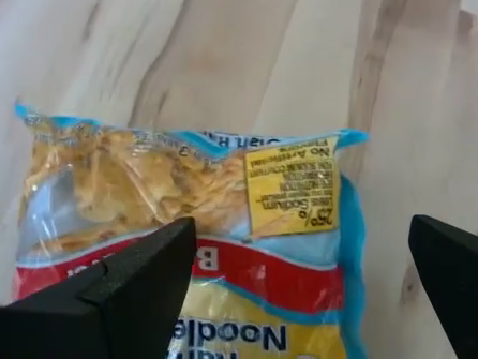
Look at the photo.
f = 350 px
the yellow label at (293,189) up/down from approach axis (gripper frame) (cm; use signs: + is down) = -0.9
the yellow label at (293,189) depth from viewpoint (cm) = 11.8
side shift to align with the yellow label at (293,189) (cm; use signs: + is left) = +0.3
